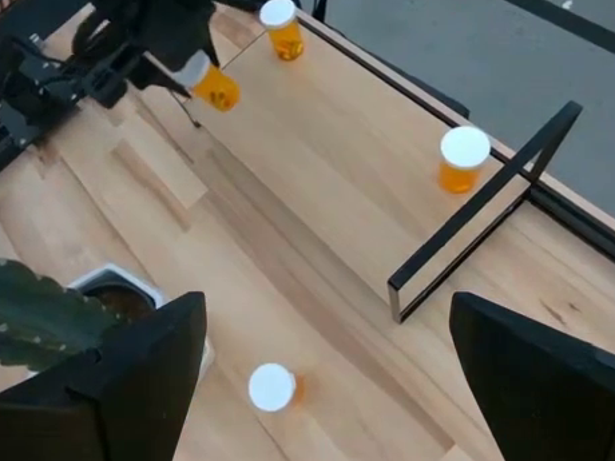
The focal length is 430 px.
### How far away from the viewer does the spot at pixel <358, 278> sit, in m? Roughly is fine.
The estimated depth of the spot at pixel <358, 278> from the camera is 0.46 m.

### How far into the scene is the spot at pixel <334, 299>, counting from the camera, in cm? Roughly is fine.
The spot at pixel <334, 299> is at a depth of 50 cm.

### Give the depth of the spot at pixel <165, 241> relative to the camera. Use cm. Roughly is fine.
The distance between the lens and the spot at pixel <165, 241> is 58 cm.

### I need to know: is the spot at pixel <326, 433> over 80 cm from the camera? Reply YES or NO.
NO.

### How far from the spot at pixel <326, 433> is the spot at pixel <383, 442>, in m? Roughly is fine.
The Euclidean distance from the spot at pixel <383, 442> to the spot at pixel <326, 433> measures 0.06 m.

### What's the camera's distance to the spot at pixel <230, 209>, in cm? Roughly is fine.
The spot at pixel <230, 209> sits 57 cm from the camera.

